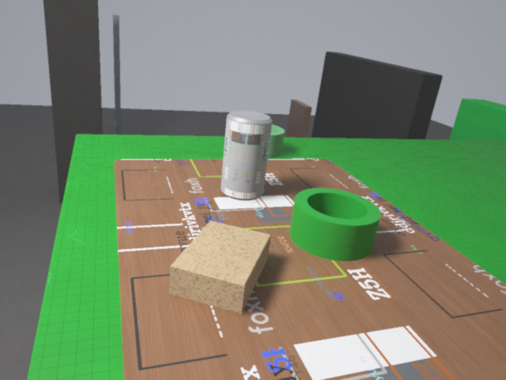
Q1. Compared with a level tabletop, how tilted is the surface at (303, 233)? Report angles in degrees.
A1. Approx. 90 degrees

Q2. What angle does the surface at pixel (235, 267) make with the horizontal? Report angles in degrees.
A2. Approx. 0 degrees

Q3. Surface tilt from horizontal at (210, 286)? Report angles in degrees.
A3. Approx. 90 degrees

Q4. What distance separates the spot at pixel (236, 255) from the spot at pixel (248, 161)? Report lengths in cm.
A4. Approx. 20 cm

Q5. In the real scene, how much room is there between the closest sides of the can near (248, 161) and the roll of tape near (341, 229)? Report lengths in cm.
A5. Approx. 8 cm

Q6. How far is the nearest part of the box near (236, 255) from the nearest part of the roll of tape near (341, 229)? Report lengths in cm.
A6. Approx. 5 cm

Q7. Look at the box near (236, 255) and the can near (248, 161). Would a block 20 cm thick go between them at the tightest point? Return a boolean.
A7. False

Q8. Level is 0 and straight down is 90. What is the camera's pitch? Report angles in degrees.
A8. Approx. 23 degrees

